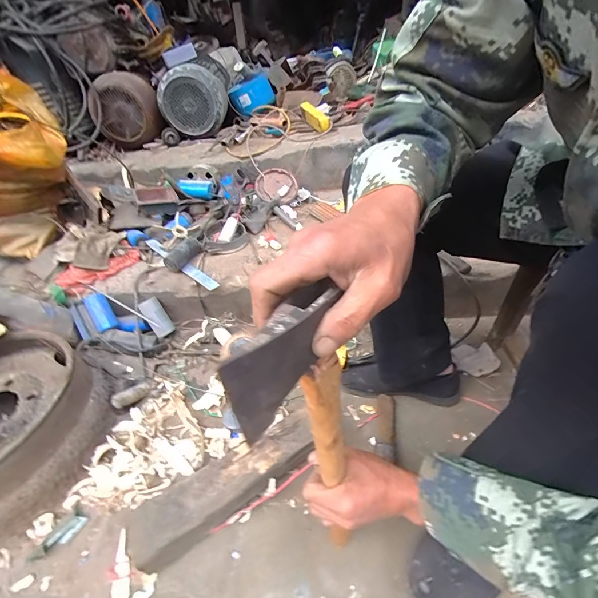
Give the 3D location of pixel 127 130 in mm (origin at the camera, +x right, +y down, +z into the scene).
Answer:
(-729, -717, 1376)

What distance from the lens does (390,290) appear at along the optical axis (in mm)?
211

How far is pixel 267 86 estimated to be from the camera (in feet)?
4.759

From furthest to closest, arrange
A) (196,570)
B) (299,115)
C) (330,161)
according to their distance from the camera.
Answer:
(299,115) > (330,161) > (196,570)

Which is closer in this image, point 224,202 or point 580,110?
point 580,110

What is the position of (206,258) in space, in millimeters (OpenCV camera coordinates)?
(-269, -119, 940)

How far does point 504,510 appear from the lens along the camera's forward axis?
0.951 feet

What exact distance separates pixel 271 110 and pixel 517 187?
126.5cm

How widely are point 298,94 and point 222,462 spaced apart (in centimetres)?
145.6

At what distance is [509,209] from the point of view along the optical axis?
0.429 metres

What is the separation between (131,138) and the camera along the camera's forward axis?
1387 mm

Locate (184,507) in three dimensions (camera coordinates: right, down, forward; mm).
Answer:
(-185, 338, 522)

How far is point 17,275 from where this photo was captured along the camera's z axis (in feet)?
3.528

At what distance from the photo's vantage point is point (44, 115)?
3.490ft

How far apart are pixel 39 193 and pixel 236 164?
0.638m

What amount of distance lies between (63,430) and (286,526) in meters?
0.452

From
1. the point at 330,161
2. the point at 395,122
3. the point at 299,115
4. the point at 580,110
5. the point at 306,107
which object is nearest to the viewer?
the point at 580,110

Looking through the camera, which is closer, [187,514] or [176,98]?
[187,514]

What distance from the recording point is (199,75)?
124.7 cm

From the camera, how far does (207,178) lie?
118.0 cm

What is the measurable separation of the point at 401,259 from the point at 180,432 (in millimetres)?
663

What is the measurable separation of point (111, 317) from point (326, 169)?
856 millimetres

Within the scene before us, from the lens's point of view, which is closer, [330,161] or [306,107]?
[330,161]
